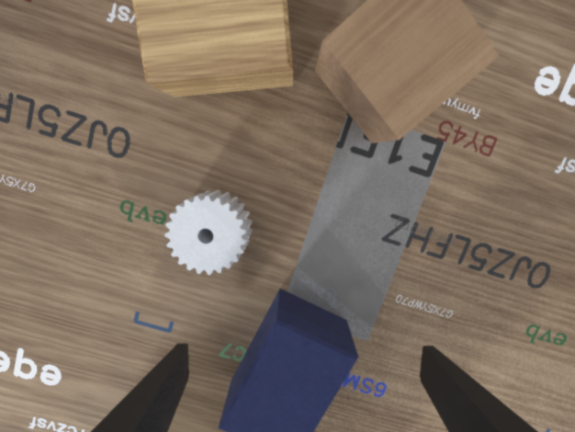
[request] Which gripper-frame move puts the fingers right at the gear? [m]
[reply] 0.037 metres to the left / 0.048 metres up / 0.003 metres back
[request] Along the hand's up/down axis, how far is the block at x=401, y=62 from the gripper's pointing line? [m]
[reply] 0.101 metres up
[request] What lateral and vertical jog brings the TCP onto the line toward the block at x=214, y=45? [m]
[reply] 0.027 metres to the left / 0.107 metres up
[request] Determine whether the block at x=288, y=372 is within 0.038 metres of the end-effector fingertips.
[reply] yes
